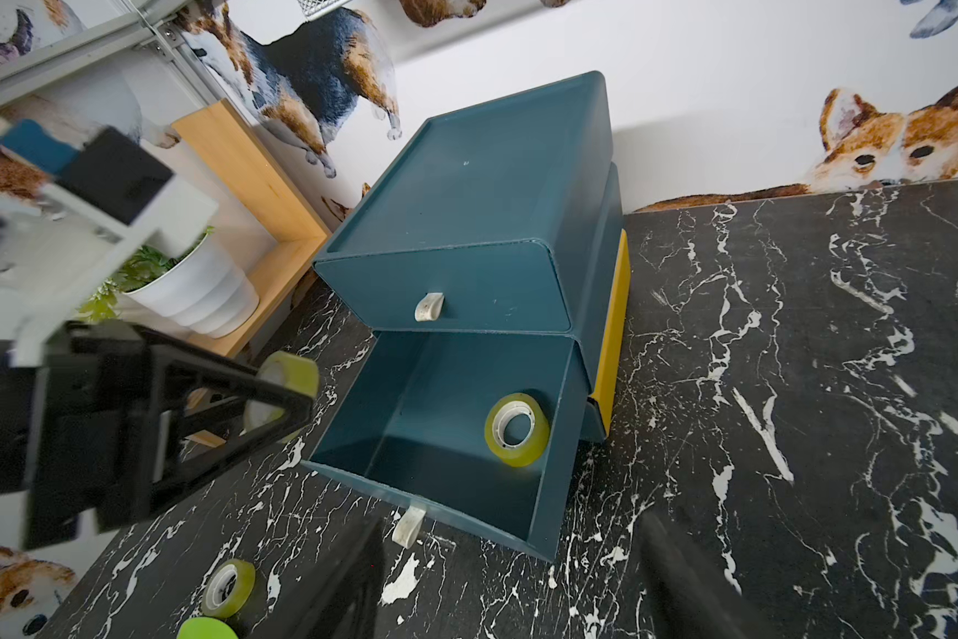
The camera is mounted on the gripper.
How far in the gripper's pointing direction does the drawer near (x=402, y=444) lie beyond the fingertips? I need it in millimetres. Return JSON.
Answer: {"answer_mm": 187}
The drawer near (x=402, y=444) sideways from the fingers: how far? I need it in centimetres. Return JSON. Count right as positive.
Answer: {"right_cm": -10.1}
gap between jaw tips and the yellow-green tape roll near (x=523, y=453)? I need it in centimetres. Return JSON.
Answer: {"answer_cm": 18.0}
